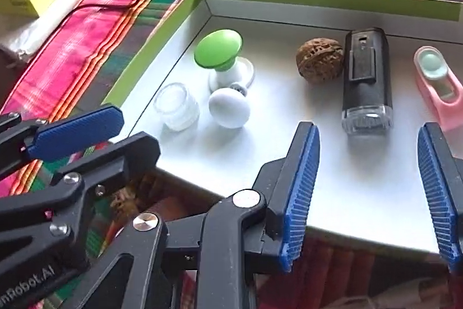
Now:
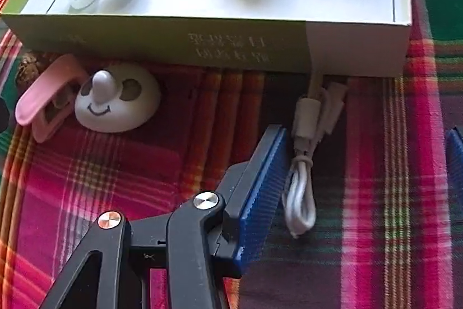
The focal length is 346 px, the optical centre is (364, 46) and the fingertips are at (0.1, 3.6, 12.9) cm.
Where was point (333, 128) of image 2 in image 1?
out of view
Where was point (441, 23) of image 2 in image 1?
out of view
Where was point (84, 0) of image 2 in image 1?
[181, 125]
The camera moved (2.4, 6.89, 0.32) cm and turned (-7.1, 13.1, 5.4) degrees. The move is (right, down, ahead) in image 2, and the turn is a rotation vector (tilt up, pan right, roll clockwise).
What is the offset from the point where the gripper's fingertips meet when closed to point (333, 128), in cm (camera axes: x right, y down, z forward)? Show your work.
Match in image 1: out of view, so can't triangulate
Depth ≈ 13.6 cm
Right of the camera = (x - centre x) · depth / focal length = (333 - 364) · 13.6 / 346 = -1.2 cm
Down from the camera = (y - centre y) · depth / focal length = (128 - 46) · 13.6 / 346 = 3.2 cm
From the fingertips = (right, down, depth) - fingertips = (-1.2, 3.2, 13.6) - (0.1, 3.6, 12.9) = (-1.3, -0.4, 0.7) cm
Between the fingers? maybe
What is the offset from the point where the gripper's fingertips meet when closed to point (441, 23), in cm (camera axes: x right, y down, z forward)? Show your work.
Match in image 1: out of view, so can't triangulate
Depth ≈ 17.0 cm
Right of the camera = (x - centre x) · depth / focal length = (441 - 364) · 17.0 / 346 = 3.8 cm
Down from the camera = (y - centre y) · depth / focal length = (23 - 46) · 17.0 / 346 = -1.1 cm
From the fingertips = (right, down, depth) - fingertips = (3.8, -1.1, 17.0) - (0.1, 3.6, 12.9) = (3.7, -4.7, 4.1) cm
Between the fingers? no
